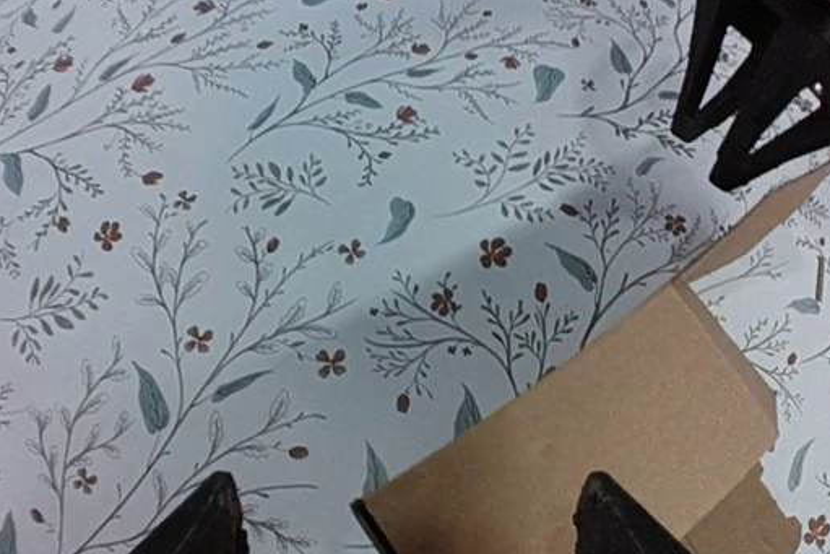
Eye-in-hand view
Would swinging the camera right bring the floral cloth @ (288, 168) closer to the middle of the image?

no

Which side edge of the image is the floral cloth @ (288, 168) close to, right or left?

left

